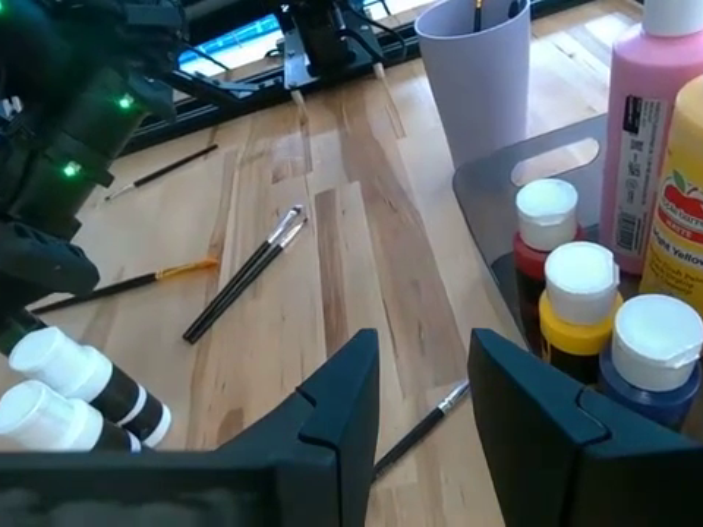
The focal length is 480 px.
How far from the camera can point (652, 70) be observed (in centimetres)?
19.2

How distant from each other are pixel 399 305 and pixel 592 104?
271mm

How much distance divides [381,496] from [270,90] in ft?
1.667

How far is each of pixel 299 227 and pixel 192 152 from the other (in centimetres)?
24.5

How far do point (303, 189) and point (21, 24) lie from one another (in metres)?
0.245

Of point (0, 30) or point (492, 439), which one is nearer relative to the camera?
point (492, 439)

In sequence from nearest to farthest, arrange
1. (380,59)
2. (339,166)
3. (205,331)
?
(205,331) → (339,166) → (380,59)

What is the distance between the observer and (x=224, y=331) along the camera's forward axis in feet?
1.184

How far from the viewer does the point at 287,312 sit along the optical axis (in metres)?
0.354

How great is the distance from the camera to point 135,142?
634 mm

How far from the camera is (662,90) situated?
0.637 feet

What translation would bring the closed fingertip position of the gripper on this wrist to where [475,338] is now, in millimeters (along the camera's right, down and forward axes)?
(8, -3, -10)

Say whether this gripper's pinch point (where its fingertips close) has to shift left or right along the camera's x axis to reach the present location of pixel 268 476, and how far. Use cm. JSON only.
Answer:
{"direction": "left", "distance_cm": 2.4}

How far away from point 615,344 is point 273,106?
0.545 m

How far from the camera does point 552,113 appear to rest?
42.4cm

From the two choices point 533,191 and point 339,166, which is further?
point 339,166

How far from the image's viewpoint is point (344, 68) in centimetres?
58.2

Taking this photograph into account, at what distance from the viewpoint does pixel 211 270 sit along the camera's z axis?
417mm

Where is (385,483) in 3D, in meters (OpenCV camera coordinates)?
(0.018, 0.115, 0.246)

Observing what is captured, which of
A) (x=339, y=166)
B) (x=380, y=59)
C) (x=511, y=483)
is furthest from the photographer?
(x=380, y=59)

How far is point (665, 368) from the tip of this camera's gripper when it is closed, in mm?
90

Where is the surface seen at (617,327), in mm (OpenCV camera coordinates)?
(90, 22, 154)

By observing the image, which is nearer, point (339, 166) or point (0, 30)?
point (0, 30)

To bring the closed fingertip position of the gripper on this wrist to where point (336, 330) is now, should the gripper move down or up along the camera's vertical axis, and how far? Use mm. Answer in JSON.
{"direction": "down", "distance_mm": 27}

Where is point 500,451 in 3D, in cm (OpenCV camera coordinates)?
(2.6, 3.3, 8.2)

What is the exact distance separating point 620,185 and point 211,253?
0.330 m

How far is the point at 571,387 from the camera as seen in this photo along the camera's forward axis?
0.071m
